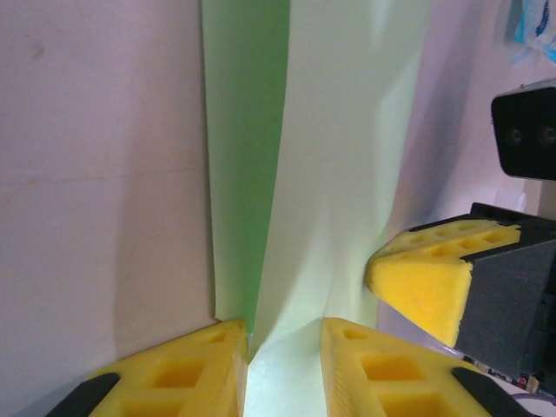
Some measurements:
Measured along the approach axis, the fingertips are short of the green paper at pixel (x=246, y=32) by 0.7 centimeters.
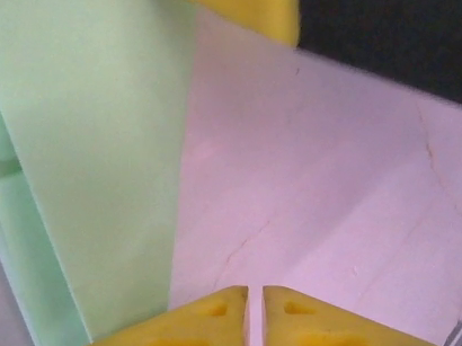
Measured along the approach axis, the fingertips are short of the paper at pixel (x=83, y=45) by 1.6 centimeters.
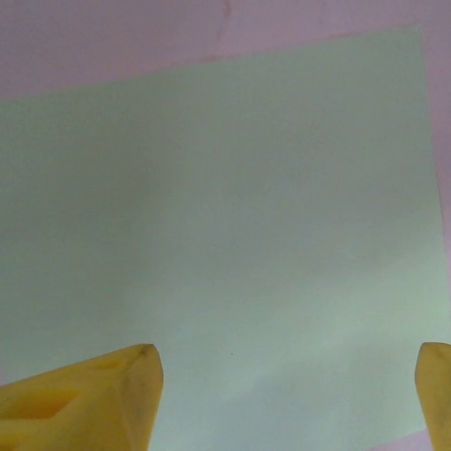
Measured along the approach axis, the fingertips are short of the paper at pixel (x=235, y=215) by 7.1 centimeters.
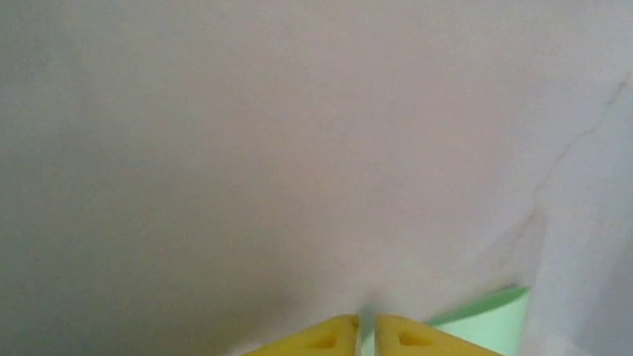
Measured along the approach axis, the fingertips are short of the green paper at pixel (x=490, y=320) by 4.0 centimeters.
